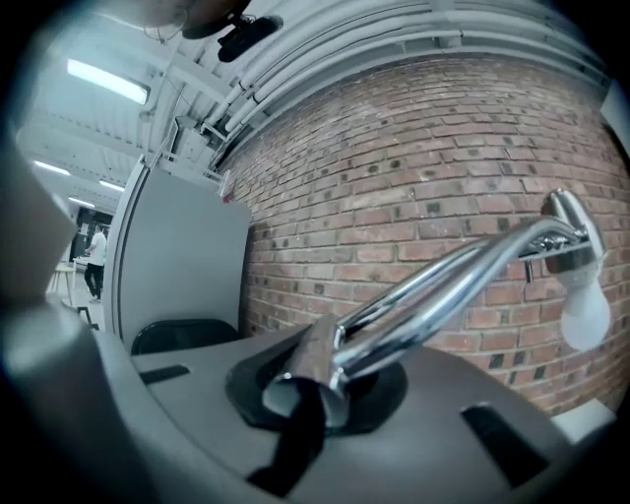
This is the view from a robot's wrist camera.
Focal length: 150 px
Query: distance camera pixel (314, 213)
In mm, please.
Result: Approximately 564 mm
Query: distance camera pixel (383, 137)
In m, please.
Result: Approximately 0.451 m
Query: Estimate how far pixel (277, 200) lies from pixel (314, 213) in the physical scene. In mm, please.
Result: Approximately 269 mm
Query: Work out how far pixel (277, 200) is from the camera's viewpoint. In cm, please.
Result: Approximately 71.6 cm
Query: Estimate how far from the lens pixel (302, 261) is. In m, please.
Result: Approximately 0.553 m
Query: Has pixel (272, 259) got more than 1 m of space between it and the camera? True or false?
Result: False
